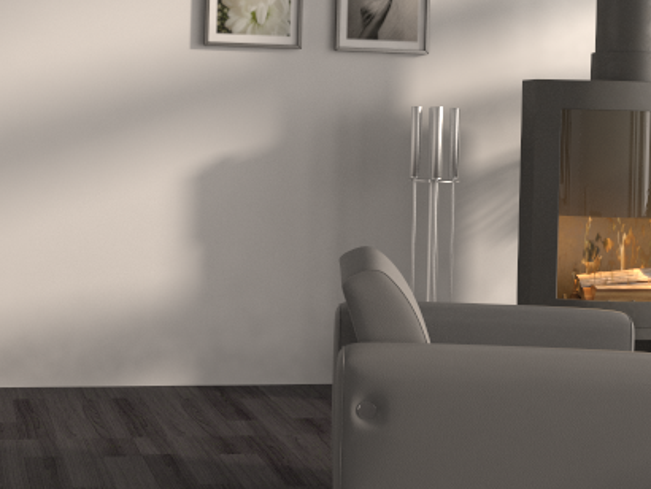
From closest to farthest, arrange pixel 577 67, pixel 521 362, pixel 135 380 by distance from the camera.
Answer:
pixel 521 362, pixel 135 380, pixel 577 67

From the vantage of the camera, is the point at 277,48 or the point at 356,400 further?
the point at 277,48

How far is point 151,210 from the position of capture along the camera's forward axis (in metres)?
5.52

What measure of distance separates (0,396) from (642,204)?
2.48 m

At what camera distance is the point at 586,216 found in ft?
18.5

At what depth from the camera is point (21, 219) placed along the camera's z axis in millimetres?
5393

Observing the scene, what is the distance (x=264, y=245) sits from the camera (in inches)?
222

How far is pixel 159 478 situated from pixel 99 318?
1453 mm

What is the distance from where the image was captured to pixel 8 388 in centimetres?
542

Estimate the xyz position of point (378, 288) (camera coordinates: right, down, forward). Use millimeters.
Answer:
(124, 101, 3355)

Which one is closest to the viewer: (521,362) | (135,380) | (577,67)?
(521,362)

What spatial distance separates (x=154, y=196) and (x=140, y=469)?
1522mm

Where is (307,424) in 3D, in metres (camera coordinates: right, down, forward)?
(-0.07, 0.62, 4.98)

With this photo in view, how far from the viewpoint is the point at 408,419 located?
3.22 metres

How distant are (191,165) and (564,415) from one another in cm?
264

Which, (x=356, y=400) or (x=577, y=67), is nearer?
(x=356, y=400)

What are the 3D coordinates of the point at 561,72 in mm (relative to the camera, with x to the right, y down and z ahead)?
(986, -724, 5914)

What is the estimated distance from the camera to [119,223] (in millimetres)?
5496

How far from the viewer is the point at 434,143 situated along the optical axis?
5330mm

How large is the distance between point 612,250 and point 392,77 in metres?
1.11

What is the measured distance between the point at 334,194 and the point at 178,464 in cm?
169

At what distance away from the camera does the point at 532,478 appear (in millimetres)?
3234
